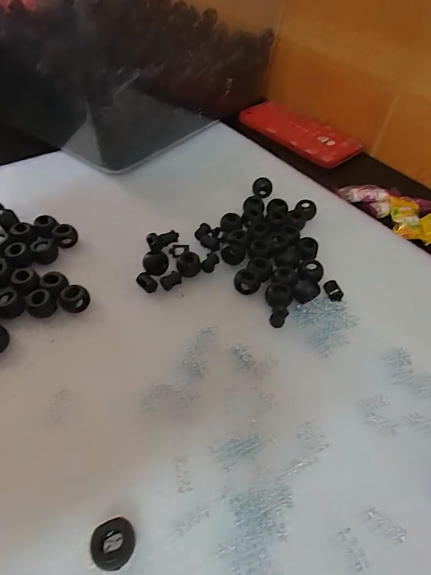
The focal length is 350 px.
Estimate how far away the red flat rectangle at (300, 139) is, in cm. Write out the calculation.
Endpoints: (249, 107), (348, 159)
Physical span ≈ 12.8 cm
Span in the image = √((348 - 249)² + (159 - 107)²) = 112 px
Depth = focal length · physical span / span in the image = 350 · 12.8 / 112 = 40.0 cm
